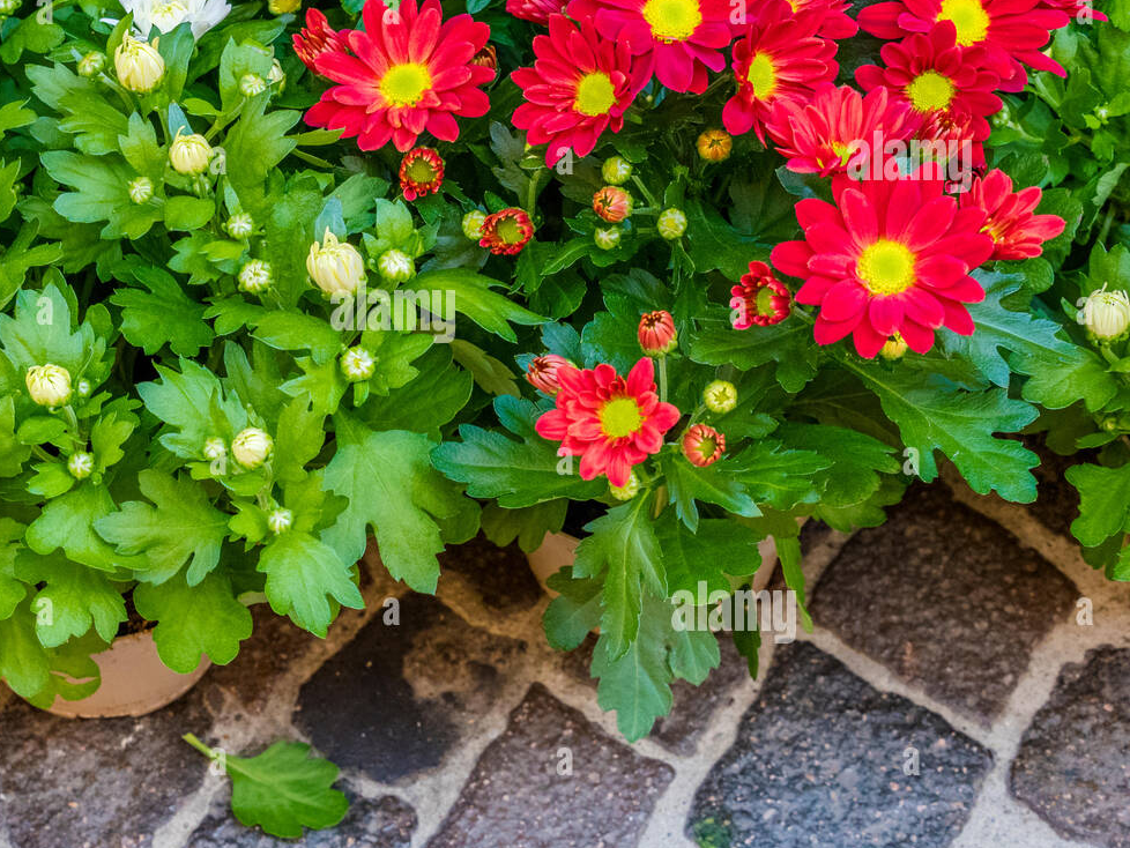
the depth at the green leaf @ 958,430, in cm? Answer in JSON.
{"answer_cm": 56.3}
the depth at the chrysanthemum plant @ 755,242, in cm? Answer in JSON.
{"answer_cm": 57.9}
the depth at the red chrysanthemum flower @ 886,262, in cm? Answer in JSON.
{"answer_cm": 50.9}
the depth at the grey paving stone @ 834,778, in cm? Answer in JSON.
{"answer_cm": 69.0}
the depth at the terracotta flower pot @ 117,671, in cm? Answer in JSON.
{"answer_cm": 67.2}
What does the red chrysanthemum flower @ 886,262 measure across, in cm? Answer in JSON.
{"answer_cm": 5.4}
